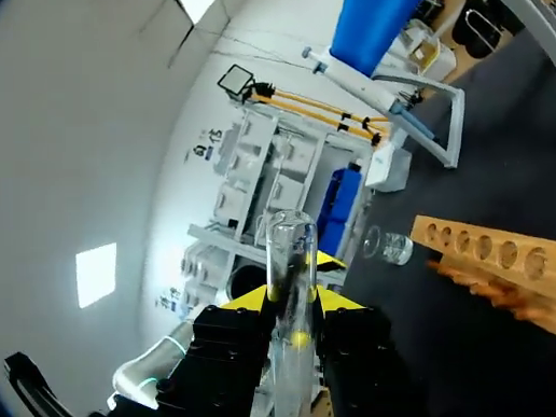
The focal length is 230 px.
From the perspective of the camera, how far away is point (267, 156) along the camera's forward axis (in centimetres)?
218.6

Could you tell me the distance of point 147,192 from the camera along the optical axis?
7.742 ft

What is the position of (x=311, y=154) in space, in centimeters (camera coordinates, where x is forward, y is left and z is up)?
(176.8, -26.8, 43.1)

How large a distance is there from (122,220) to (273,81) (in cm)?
226.8

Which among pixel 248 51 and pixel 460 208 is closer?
pixel 460 208

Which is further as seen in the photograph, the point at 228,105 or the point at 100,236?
the point at 228,105

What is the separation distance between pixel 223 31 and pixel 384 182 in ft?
10.288

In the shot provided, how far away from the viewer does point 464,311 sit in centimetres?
19.0

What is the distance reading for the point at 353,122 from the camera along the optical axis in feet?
6.667

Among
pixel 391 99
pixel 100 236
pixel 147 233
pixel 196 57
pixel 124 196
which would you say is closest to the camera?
pixel 391 99

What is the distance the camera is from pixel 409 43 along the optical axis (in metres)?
2.041

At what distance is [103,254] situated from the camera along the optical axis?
5.787 ft

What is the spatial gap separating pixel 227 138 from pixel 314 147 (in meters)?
1.079

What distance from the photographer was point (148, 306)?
8.667 ft

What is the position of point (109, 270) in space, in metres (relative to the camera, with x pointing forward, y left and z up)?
(1.879, 1.823, -0.670)

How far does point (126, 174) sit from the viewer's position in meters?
1.907

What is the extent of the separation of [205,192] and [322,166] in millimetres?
1314
